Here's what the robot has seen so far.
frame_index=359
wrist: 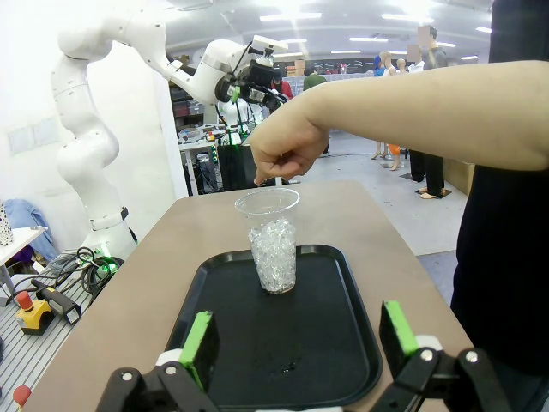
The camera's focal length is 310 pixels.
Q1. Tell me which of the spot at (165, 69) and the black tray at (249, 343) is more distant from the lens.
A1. the spot at (165, 69)

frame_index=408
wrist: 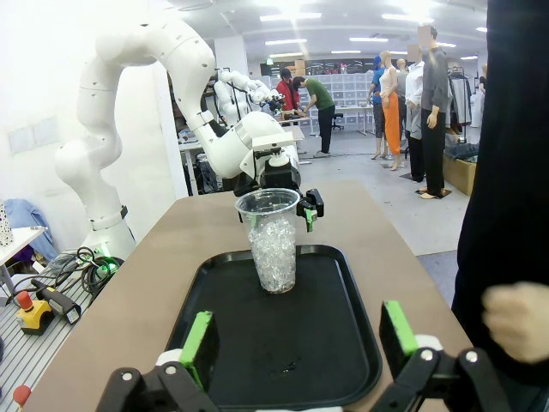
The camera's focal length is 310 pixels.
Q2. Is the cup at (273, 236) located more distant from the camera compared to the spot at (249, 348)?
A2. yes

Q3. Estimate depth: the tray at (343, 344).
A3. 34 cm

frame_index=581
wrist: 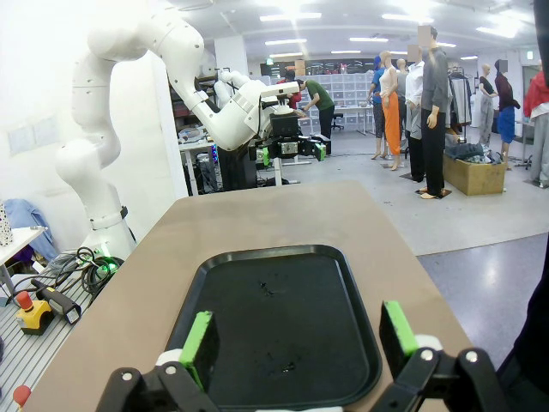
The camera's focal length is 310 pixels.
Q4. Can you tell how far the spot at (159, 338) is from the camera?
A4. 39 cm

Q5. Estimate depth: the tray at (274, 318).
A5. 41 cm

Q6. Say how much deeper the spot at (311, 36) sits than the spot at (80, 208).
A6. 323 cm

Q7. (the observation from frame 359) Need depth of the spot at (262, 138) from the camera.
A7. 37 cm

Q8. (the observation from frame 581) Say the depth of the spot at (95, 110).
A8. 72 cm

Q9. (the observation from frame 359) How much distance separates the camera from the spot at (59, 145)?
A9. 187 cm

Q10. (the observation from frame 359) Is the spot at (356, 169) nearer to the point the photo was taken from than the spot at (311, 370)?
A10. no

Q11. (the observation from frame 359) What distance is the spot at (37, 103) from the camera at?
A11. 171 cm

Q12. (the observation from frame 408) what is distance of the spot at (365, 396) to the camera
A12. 27 cm

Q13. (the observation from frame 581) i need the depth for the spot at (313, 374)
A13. 31 cm

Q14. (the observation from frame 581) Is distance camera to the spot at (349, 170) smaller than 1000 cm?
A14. yes

